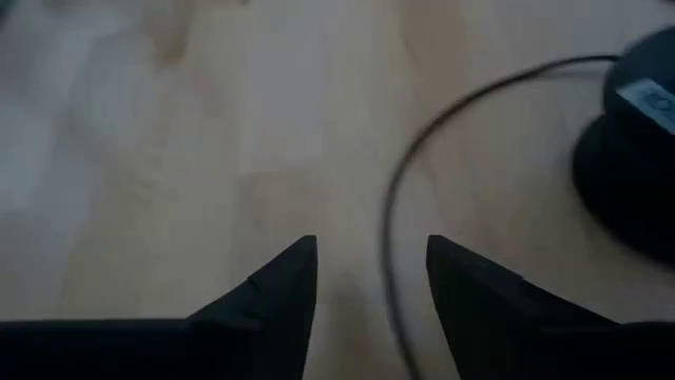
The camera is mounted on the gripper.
camera to the point at (73, 266) distance pls
=> Approximately 16.3 centimetres.
camera to the point at (374, 283) distance pls
=> Approximately 12.3 centimetres.
camera to the point at (518, 322) distance pls
=> Approximately 6.0 centimetres.
camera to the point at (486, 357) distance pls
=> Approximately 7.1 centimetres.
camera to the point at (397, 334) distance pls
=> Approximately 11.4 centimetres.
camera to the point at (379, 280) distance pls
=> Approximately 12.3 centimetres.
Can you measure the point at (19, 230) to the point at (73, 266)?
=> Approximately 5.2 centimetres.
